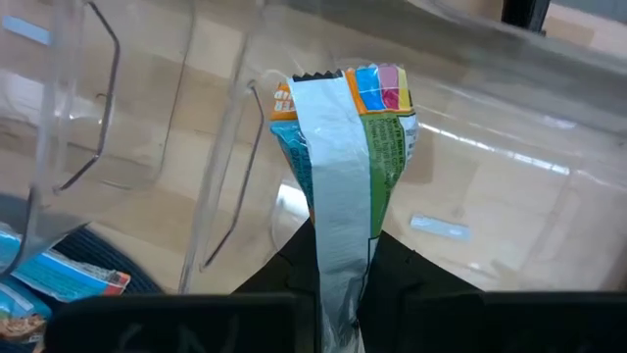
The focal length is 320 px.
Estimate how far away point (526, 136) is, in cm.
19.1
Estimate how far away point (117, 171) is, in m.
0.23
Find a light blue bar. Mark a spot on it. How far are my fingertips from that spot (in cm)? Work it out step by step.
Where the fingertips would meet: at (342, 227), depth ≈ 10.9 cm
Light blue bar: at (423, 224), depth ≈ 20.8 cm
Forward = object depth - fingertip depth = 20.8 - 10.9 = 9.9 cm
Right of the fingertips ≈ 6.3 cm
Down from the fingertips ≈ 1.5 cm
Straight-line distance = √(forward² + right² + down²) = √(9.9² + 6.3² + 1.5²) = 11.8 cm
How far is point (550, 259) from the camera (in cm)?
20.3
